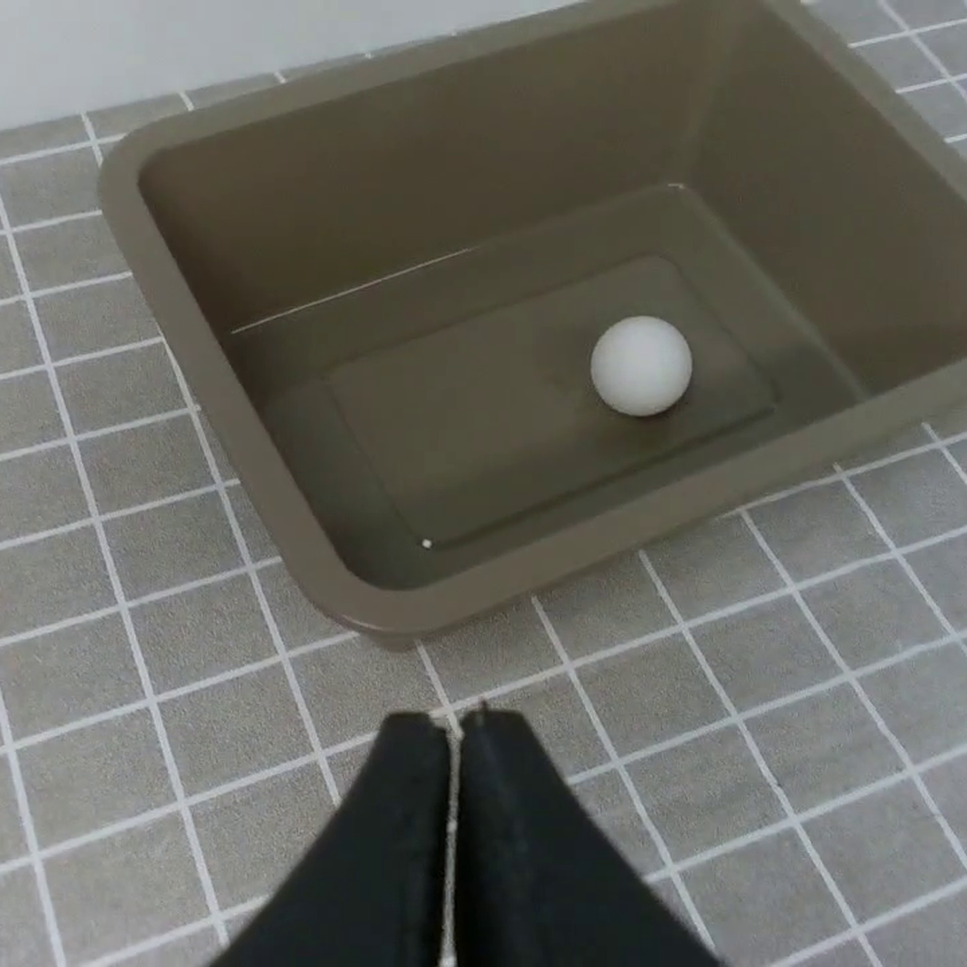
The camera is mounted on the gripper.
Does the ball at [642, 357] measure wider than 2 cm across?
Yes
